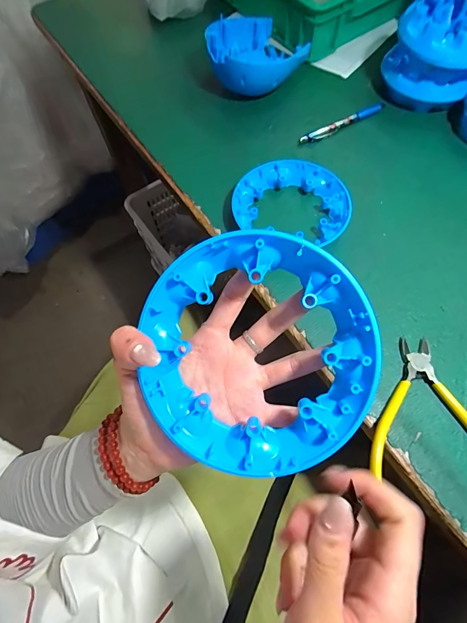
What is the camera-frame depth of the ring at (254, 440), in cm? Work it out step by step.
Edge pixels: (259, 229), (259, 477)
Physical span parallel to the image plane ≈ 14.8 cm
Apparent span = 477 - 229 = 248 px
Focal length ≈ 340 px
Distance = focal length * physical span / apparent span = 340 * 14.8 / 248 = 20.3 cm
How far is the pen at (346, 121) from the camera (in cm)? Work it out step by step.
Edge pixels: (298, 143), (383, 107)
Physical span parallel to the image plane ≈ 13.0 cm
Apparent span = sqrt((383 - 298)^2 + (143 - 107)^2) = 92 px
Distance = focal length * physical span / apparent span = 340 * 13.0 / 92 = 48.0 cm
